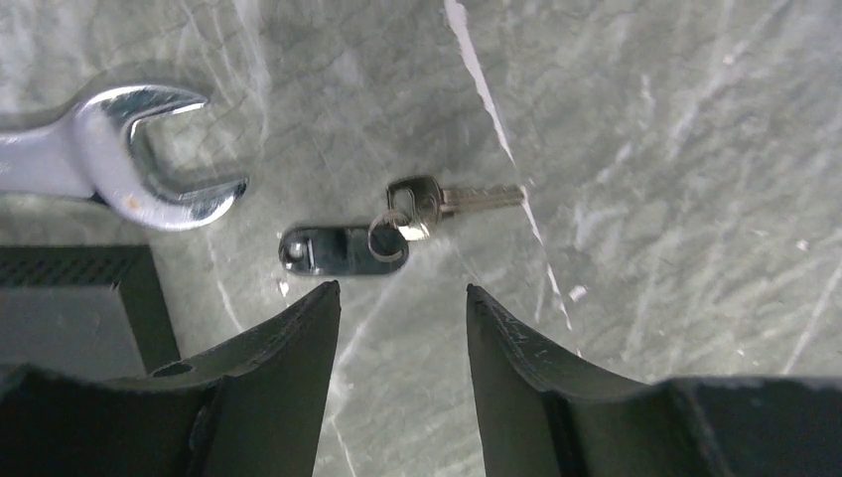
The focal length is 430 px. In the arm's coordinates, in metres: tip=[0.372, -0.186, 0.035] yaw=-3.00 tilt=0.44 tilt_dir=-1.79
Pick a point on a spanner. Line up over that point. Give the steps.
Spanner: pixel (79, 158)
Spot straight below the gripper: (395, 260)
Gap right in the picture ~ -0.096 m
Gap up in the picture ~ 0.047 m
Picture right, in the arm's axes = (cos(yaw), sin(yaw)) = (cos(-3.00), sin(-3.00)) = (-0.990, -0.141)
Picture up, in the arm's axes = (-sin(yaw), cos(yaw)) = (0.141, -0.990)
Move = gap right * picture right + gap up * picture up = -0.096 * (-0.990, -0.141) + 0.047 * (0.141, -0.990) = (0.102, -0.033) m
New position = tip + move = (0.372, -0.186) + (0.102, -0.033) = (0.474, -0.219) m
Distance to move = sqrt(0.102**2 + (-0.033)**2) = 0.107 m
Lined up before moving (within 0.02 m)? 0.107 >= 0.02, so no
